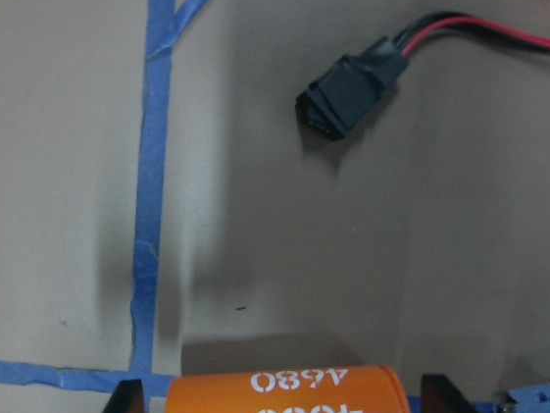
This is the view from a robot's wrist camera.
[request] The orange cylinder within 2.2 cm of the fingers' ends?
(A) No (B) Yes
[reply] B
